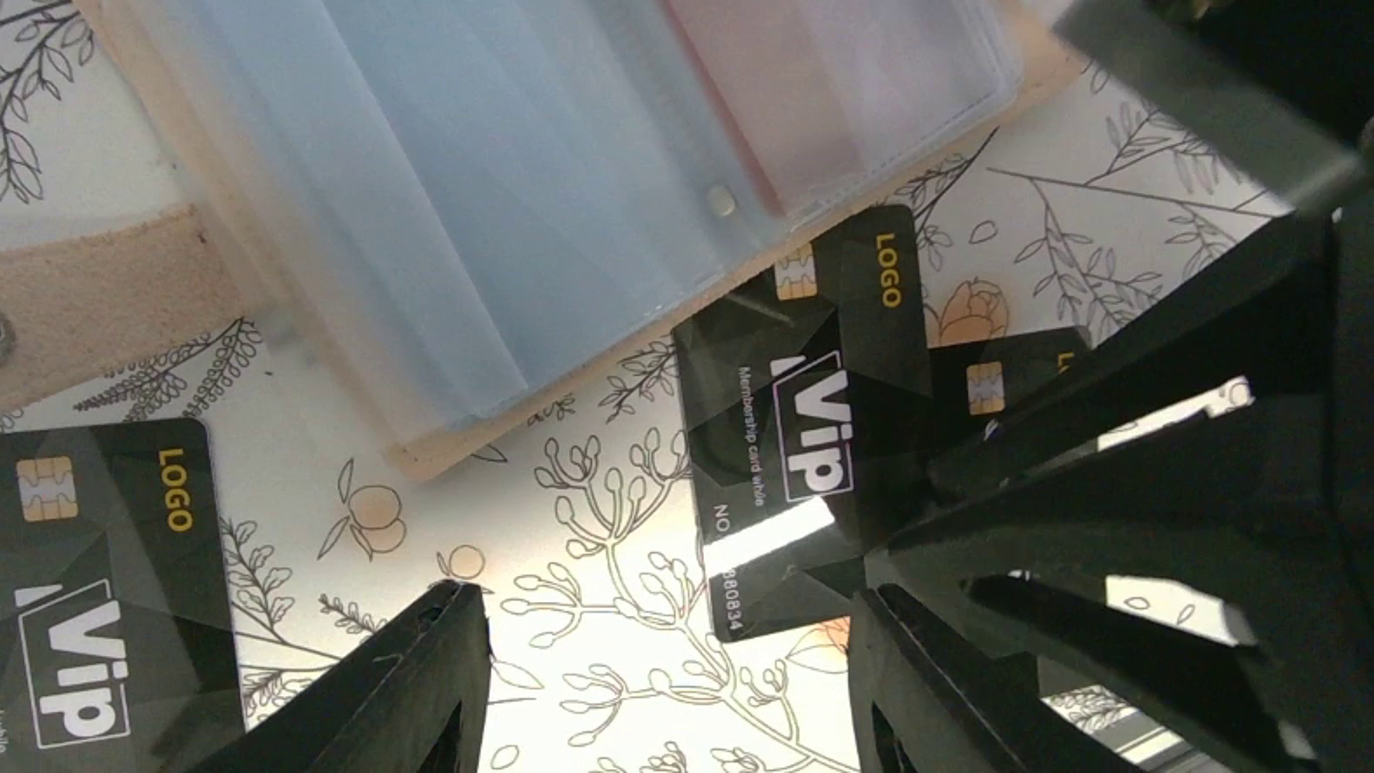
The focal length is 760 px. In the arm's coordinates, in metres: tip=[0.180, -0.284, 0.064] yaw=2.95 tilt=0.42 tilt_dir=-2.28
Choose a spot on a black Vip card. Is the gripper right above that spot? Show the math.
Black Vip card: pixel (800, 354)
Where the gripper would land: (611, 507)
Offset right in the image ≈ 0.039 m
Offset up in the image ≈ 0.029 m
Image right, in the arm's axes = (cos(yaw), sin(yaw)) = (cos(2.95), sin(2.95)) = (-0.982, 0.190)
Image up, in the arm's axes = (-sin(yaw), cos(yaw)) = (-0.190, -0.982)
Move = offset right · image right + offset up · image up = 0.039 · (-0.982, 0.190) + 0.029 · (-0.190, -0.982) = (-0.044, -0.021) m
Target = tip + move = (0.180, -0.284) + (-0.044, -0.021) = (0.136, -0.305) m
Distance to move = √((-0.044)² + (-0.021)²) = 0.049 m
Lined up (within 0.02 m)? 0.049 ≥ 0.02, so no
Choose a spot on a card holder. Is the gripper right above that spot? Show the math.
Card holder: pixel (528, 124)
Where the gripper would land: (611, 507)
Offset right in the image ≈ -0.015 m
Offset up in the image ≈ 0.072 m
Image right, in the arm's axes = (cos(yaw), sin(yaw)) = (cos(2.95), sin(2.95)) = (-0.982, 0.190)
Image up, in the arm's axes = (-sin(yaw), cos(yaw)) = (-0.190, -0.982)
Move = offset right · image right + offset up · image up = -0.015 · (-0.982, 0.190) + 0.072 · (-0.190, -0.982) = (0.001, -0.074) m
Target = tip + move = (0.180, -0.284) + (0.001, -0.074) = (0.181, -0.358) m
Distance to move = √(0.001² + (-0.074)²) = 0.074 m
Lined up (within 0.02 m)? 0.074 ≥ 0.02, so no
